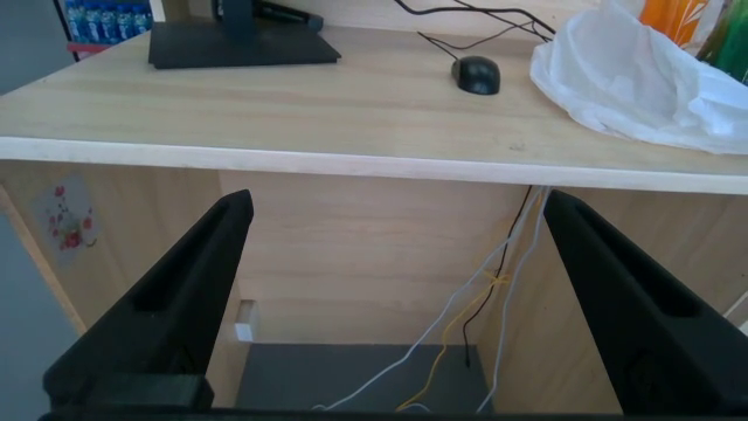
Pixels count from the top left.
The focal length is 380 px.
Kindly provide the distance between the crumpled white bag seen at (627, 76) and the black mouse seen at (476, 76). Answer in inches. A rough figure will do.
6
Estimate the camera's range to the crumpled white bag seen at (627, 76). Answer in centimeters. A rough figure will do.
36
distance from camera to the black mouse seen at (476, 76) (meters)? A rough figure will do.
0.45
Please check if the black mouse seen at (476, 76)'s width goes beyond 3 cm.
Yes
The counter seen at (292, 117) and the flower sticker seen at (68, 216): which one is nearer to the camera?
counter
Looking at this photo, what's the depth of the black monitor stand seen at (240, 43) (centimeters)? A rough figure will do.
49
